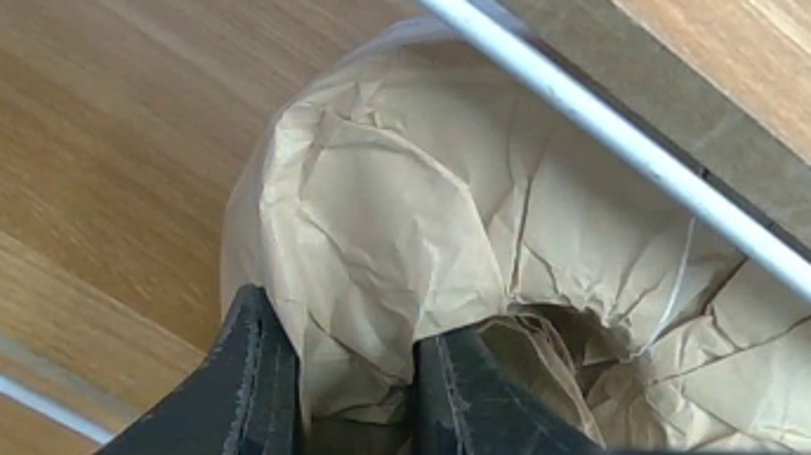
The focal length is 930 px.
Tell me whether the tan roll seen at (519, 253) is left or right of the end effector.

For the tan roll seen at (519, 253), it's right.

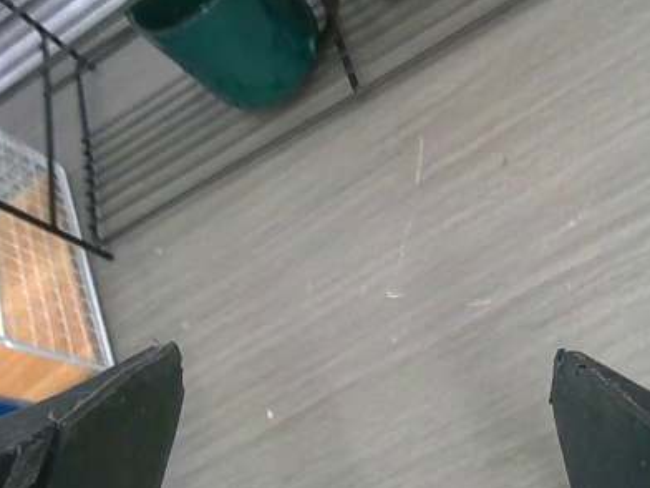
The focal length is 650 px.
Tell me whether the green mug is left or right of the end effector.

For the green mug, it's left.

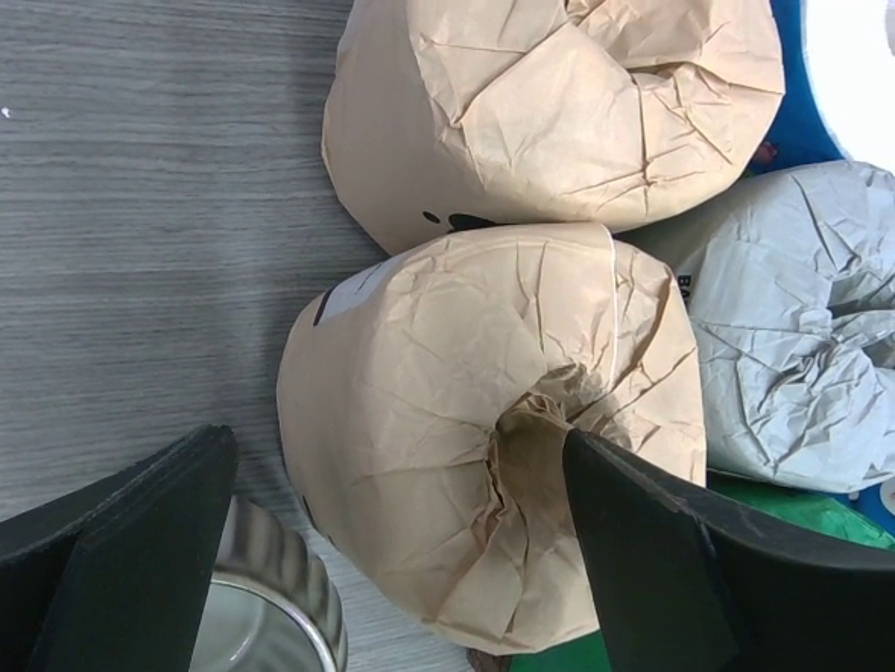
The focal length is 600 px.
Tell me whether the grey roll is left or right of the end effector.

For the grey roll, it's right.

